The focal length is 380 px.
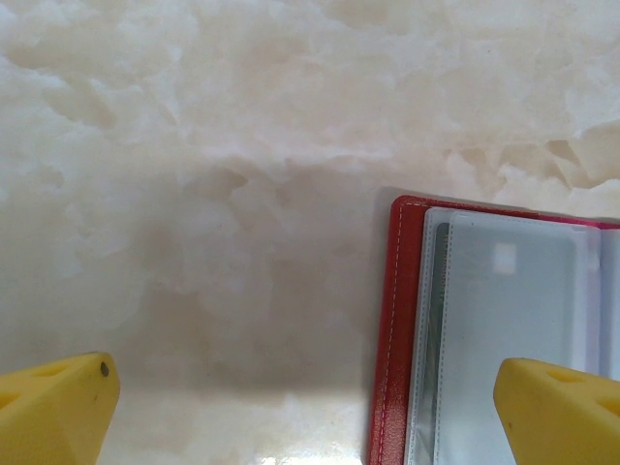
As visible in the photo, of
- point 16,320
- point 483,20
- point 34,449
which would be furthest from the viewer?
point 483,20

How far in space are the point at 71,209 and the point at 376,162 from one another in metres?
0.117

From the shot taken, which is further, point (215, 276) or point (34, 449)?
point (215, 276)

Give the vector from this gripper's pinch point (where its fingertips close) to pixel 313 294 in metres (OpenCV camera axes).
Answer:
(0.003, -0.012, 0.049)

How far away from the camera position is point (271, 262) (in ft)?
0.469

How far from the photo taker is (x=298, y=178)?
0.482ft

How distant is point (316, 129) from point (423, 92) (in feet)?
0.153

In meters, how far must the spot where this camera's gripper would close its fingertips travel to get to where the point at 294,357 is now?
0.047

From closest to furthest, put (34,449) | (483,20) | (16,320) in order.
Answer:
1. (34,449)
2. (16,320)
3. (483,20)

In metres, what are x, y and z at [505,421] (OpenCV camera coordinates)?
(0.049, 0.045, 0.091)

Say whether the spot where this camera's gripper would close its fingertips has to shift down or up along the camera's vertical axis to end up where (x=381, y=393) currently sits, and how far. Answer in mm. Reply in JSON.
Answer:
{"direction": "down", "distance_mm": 24}

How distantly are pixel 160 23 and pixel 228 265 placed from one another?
101 mm

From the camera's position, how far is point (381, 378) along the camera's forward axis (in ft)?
0.460

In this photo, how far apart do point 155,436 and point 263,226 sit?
0.084 meters

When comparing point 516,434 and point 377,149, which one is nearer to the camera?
point 516,434

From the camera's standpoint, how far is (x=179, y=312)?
140 millimetres

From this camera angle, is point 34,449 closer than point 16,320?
Yes

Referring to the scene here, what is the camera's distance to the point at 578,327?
0.145 metres

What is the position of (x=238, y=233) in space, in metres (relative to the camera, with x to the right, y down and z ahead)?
(-0.024, -0.001, 0.144)

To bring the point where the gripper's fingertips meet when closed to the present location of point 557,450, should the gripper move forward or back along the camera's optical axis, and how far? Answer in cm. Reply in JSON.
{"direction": "back", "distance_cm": 2.1}

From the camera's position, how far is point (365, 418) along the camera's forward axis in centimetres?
13.8

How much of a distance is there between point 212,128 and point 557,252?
14.3 cm

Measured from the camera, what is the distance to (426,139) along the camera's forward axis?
0.495 feet

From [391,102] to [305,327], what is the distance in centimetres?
9.5

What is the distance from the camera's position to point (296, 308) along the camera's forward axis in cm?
14.2

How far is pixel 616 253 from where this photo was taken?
148mm

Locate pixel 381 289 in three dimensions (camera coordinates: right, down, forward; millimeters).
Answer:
(29, 20, 144)
